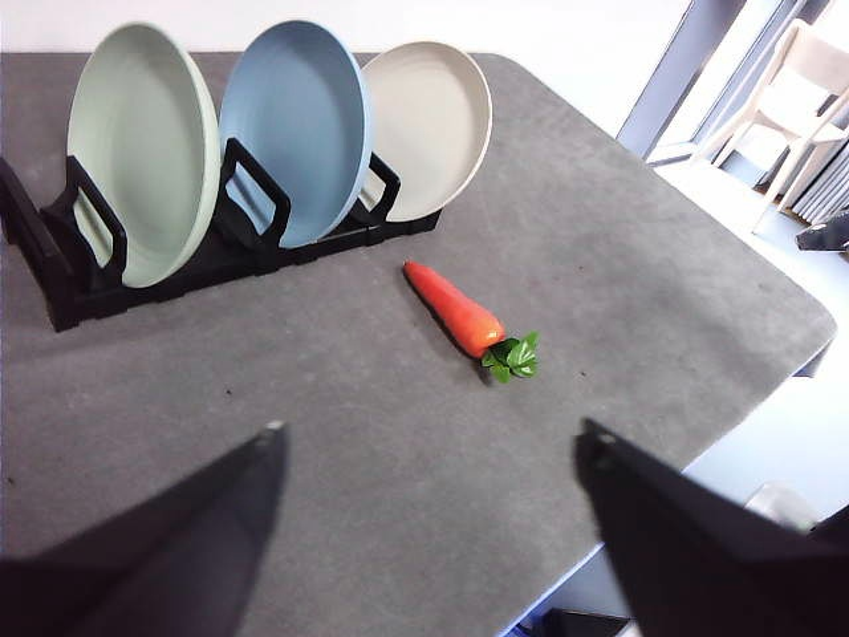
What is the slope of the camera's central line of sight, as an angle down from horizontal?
42°
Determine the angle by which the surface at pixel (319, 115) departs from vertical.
17°
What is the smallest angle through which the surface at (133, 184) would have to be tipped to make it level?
63°
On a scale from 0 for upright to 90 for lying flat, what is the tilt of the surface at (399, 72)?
26°
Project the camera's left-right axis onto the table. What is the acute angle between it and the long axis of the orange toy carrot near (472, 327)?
48°
